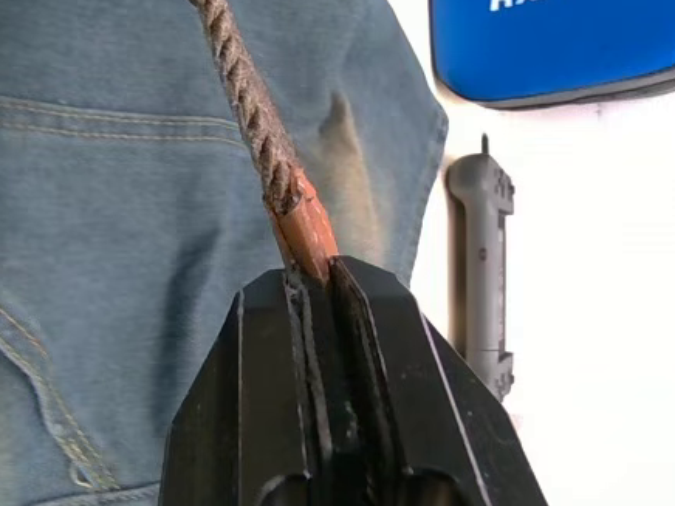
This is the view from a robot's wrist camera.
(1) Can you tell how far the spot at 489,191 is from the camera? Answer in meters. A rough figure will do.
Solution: 0.50 metres
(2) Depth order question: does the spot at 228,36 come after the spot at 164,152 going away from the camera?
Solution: no
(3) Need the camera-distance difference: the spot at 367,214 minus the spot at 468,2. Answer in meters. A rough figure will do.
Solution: -0.07 metres
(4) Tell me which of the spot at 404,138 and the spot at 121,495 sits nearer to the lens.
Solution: the spot at 121,495
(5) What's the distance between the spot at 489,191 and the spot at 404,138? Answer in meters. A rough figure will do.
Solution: 0.10 metres
